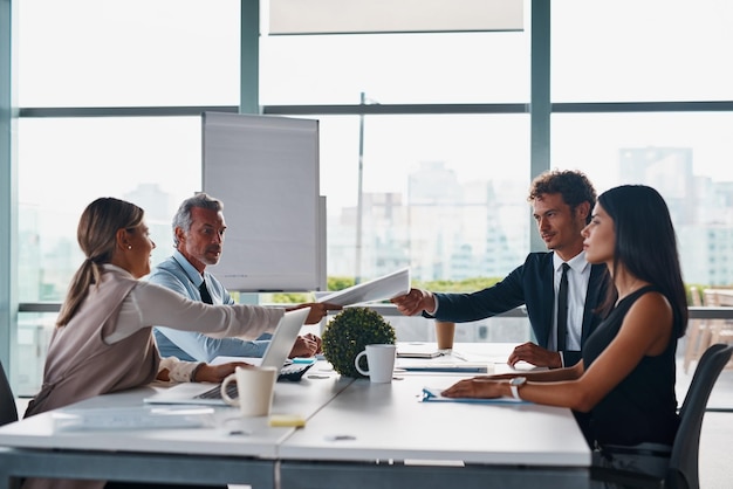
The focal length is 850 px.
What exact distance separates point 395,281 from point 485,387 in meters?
0.63

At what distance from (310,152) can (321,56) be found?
103 cm

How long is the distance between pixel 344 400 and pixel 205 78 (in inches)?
170

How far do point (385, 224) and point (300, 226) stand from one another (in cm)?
97

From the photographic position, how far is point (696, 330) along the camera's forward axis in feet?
18.9

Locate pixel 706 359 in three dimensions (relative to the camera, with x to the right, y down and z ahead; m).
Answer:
(0.95, 0.32, 2.38)

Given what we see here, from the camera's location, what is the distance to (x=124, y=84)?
247 inches

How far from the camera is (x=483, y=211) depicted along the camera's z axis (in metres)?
6.06

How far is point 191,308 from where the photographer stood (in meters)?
2.42

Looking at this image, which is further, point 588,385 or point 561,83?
point 561,83

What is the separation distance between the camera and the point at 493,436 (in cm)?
182

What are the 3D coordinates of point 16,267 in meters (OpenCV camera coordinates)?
(-2.59, 0.17, 6.28)

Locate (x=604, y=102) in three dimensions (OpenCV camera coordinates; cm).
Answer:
(165, -99, 588)

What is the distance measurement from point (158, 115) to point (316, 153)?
57.0 inches

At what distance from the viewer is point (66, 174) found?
6449mm

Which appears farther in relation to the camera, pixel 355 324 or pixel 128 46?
pixel 128 46

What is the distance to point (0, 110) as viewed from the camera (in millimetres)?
6152

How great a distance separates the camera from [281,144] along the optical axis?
5.36 metres

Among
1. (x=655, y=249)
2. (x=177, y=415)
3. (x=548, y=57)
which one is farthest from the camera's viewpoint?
(x=548, y=57)

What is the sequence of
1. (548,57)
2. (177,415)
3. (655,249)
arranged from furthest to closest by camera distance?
1. (548,57)
2. (655,249)
3. (177,415)

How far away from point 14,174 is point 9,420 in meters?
4.19

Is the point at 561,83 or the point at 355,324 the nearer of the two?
the point at 355,324

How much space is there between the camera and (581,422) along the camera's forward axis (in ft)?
8.90
